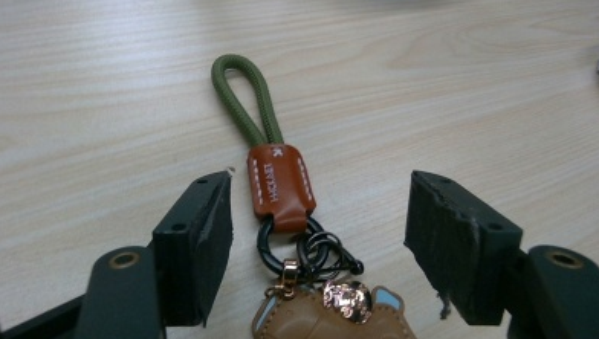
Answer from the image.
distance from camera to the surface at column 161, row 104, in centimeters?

16 centimeters.

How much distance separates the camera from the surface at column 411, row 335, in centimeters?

11 centimeters.

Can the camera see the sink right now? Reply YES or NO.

NO.

